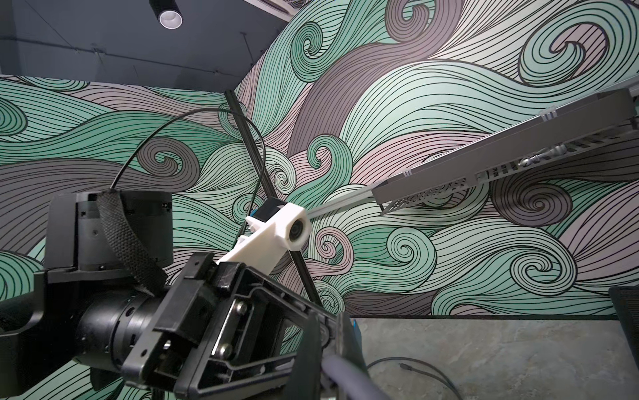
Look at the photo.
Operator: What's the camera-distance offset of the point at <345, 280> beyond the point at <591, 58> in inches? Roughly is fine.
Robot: Around 17 in, I think.
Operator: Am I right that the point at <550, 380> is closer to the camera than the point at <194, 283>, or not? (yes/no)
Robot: no
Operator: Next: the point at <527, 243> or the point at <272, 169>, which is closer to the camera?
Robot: The closer one is the point at <527, 243>.
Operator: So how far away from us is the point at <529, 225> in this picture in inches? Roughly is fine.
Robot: Approximately 20 in.
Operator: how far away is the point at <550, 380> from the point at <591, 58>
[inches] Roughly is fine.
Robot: Estimated: 21 in.
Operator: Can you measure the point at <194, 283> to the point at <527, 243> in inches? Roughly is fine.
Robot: It's about 26 in.
